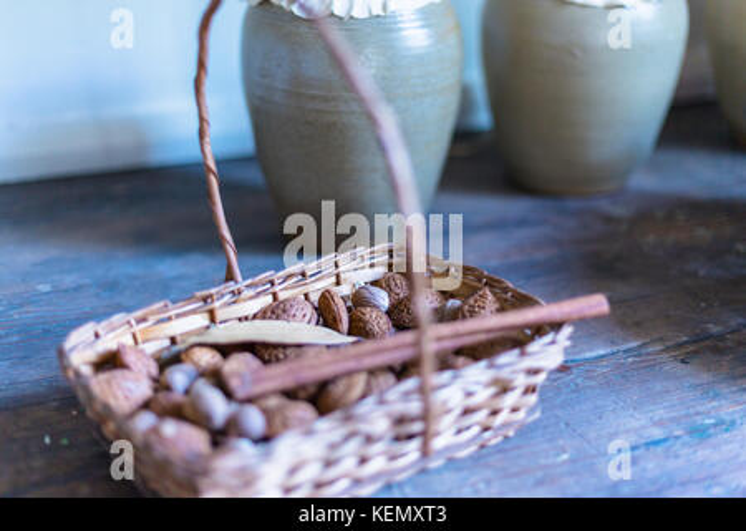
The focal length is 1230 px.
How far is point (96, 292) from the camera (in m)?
1.04
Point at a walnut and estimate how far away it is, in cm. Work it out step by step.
Location: (121, 390)
Opposite edges: (90, 385), (151, 394)
Size in the image = sqrt((151 - 90)^2 + (394 - 385)^2) = 62 px
True size ≈ 3.7 cm
Depth = focal length * true size / size in the image = 1230 * 3.7 / 62 = 73.4 cm
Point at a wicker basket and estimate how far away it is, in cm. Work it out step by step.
Location: (334, 435)
Opposite edges: (75, 390), (537, 395)
Size in the image = sqrt((537 - 75)^2 + (395 - 390)^2) = 462 px
True size ≈ 27.3 cm
Depth = focal length * true size / size in the image = 1230 * 27.3 / 462 = 72.7 cm
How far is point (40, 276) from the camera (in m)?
1.07
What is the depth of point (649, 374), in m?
0.89
